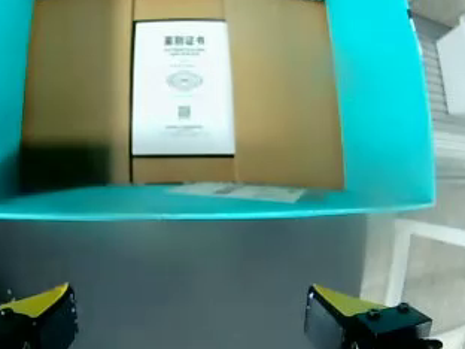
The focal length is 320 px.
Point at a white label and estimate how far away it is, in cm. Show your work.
Location: (184, 118)
Edge pixels: (133, 87), (231, 87)
Size in pixels = 231 - 133 = 98 px
Real size ≈ 11.2 cm
Distance = focal length × real size / size in pixels = 320 × 11.2 / 98 = 36.6 cm
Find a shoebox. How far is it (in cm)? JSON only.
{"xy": [216, 66], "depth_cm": 34.6}
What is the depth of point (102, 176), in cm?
34.3
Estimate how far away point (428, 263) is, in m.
1.02
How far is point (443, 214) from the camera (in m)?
1.02
